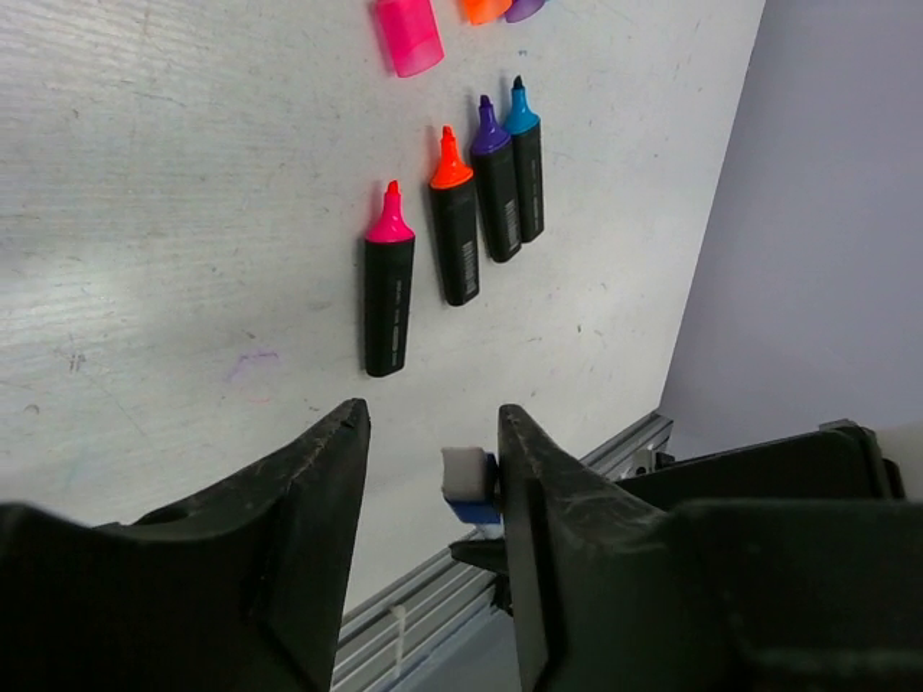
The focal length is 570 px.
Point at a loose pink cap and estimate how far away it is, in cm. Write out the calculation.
Position in the image: (407, 30)
Edges: (385, 41), (436, 25)
Apparent span = √((436 − 385)² + (41 − 25)²) = 53 px
True span ≈ 2.4 cm
Distance from the camera = focal length × true span ÷ apparent span = 570 × 2.4 ÷ 53 = 25.8 cm
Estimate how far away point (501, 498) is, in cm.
12.8
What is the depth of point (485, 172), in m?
0.31
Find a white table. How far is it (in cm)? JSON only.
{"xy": [175, 218], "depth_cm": 20.3}
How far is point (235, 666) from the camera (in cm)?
6.7
